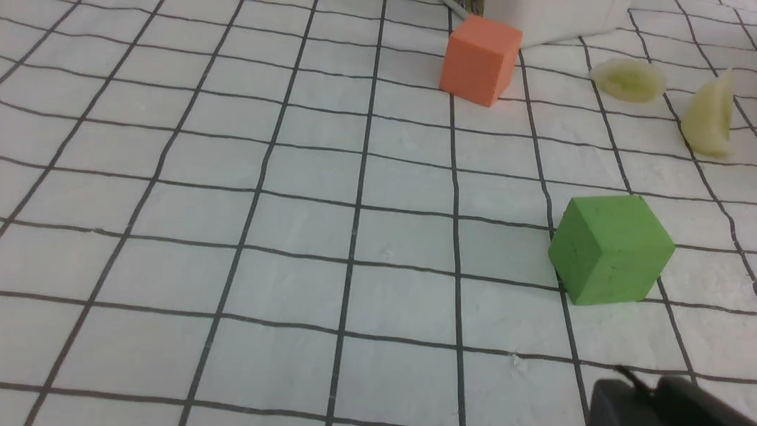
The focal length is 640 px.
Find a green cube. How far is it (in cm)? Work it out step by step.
Pixel: (612, 246)
Edges: (549, 252), (674, 246)
Apparent size = sqrt((674 - 549)^2 + (252 - 246)^2) = 125 px
Physical size ≈ 5.7 cm
Depth = focal length * physical size / apparent size = 640 * 5.7 / 125 = 29.2 cm
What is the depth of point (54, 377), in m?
0.235
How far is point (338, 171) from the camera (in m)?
0.345
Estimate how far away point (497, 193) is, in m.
0.350
